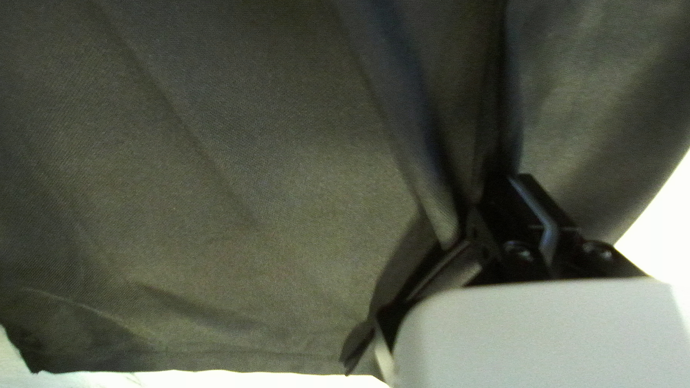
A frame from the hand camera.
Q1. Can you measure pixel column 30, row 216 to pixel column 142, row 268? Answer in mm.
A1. Around 57 mm.

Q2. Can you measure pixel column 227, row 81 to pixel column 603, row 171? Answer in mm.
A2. Around 156 mm.

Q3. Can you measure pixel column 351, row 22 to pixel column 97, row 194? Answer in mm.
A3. Around 143 mm.

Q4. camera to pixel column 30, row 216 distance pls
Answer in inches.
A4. Around 7.6 in.

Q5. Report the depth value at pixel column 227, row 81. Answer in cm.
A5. Around 14.5 cm.

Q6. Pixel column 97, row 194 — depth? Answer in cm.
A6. Around 18.3 cm.

